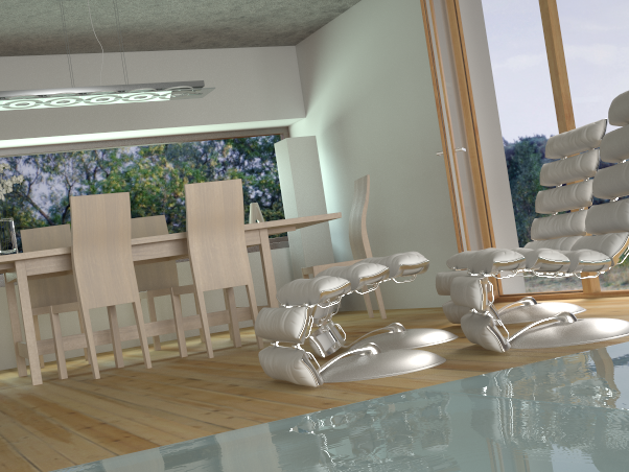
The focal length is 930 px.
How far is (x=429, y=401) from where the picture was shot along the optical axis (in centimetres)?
268

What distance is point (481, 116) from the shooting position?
6.59m

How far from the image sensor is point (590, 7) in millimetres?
5352

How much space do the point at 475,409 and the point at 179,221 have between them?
6.11 m

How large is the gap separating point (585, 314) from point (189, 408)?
7.32 feet

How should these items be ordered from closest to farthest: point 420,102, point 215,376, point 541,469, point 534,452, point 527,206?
point 541,469, point 534,452, point 215,376, point 420,102, point 527,206

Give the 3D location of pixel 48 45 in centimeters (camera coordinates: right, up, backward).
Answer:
(-207, 149, -723)

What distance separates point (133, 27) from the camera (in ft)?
23.3

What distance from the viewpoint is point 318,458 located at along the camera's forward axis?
211 cm

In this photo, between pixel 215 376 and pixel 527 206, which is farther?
pixel 527 206

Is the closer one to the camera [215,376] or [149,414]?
[149,414]

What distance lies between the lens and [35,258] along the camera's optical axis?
529 cm

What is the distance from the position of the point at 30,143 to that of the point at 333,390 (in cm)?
518

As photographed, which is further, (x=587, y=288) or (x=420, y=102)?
(x=420, y=102)

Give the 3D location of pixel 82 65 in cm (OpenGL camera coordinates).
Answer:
(-191, 140, -761)

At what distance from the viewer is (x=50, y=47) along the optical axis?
7.30 meters

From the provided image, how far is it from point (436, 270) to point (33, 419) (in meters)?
3.79

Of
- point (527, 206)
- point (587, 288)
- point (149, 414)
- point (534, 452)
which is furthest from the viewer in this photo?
point (527, 206)

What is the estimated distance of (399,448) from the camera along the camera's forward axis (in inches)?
82.4

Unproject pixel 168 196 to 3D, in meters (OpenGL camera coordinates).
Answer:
(-1.30, 0.35, -8.27)

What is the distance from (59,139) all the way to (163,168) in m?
1.02

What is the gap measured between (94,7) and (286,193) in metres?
2.35

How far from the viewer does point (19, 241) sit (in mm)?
7678
